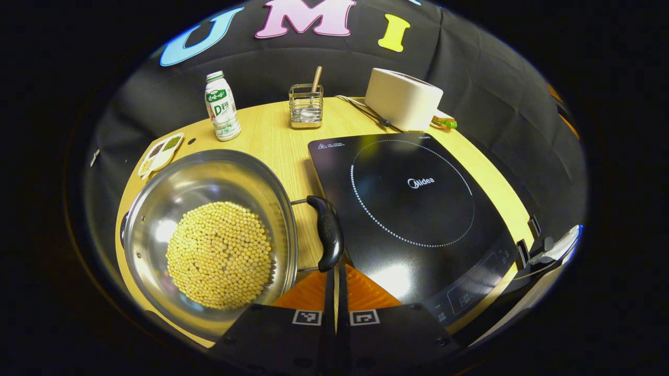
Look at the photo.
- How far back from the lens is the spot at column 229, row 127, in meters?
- 0.304 m.
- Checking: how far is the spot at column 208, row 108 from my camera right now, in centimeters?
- 24.2 cm.
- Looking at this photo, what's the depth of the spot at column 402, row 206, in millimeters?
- 177 mm.
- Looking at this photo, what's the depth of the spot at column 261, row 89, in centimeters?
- 43.8 cm.
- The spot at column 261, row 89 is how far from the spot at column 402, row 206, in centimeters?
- 60.0 cm.
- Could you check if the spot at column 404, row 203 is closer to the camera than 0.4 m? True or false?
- True.
